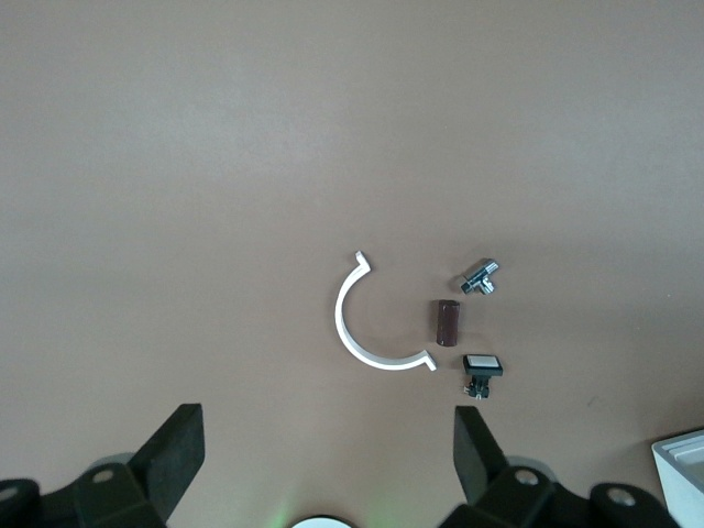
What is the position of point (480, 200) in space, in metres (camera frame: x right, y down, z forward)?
(0.170, -0.093, 0.579)

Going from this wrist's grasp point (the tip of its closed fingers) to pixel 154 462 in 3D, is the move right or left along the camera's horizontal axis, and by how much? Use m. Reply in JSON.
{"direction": "left", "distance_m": 0.044}

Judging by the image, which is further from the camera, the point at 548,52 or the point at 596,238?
the point at 596,238

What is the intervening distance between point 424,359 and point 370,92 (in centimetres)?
37.3

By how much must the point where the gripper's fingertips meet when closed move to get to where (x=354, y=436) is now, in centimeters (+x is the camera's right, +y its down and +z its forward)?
(0.9, 19.9, 50.0)

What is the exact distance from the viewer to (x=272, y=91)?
56.5 centimetres

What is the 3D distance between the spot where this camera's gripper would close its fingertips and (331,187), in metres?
0.458

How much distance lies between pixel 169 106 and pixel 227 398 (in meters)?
0.436

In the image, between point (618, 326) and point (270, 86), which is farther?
point (618, 326)

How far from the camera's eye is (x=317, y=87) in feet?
1.839

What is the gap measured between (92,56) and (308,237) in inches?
14.79

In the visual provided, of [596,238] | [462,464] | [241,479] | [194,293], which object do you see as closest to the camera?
[462,464]

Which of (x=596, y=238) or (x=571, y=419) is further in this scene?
(x=571, y=419)

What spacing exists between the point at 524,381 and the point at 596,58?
1.465 feet

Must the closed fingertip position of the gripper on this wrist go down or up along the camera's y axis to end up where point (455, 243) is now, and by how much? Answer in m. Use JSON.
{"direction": "up", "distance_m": 0.097}

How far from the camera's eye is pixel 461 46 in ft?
1.775

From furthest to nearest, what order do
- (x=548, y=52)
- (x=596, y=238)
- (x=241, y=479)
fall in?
1. (x=241, y=479)
2. (x=596, y=238)
3. (x=548, y=52)

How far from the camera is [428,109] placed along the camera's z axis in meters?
0.559

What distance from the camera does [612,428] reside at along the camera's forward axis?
0.638 meters

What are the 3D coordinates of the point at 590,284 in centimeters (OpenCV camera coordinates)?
(32.9, 2.2, 59.5)

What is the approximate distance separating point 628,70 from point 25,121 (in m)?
0.810

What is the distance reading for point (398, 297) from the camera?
0.614 metres

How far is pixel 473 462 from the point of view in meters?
0.126

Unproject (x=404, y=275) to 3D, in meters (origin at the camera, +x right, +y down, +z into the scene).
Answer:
(0.069, 0.010, 0.607)

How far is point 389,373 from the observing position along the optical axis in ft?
2.096

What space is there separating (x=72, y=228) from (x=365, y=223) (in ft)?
1.412

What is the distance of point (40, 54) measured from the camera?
57.1 cm
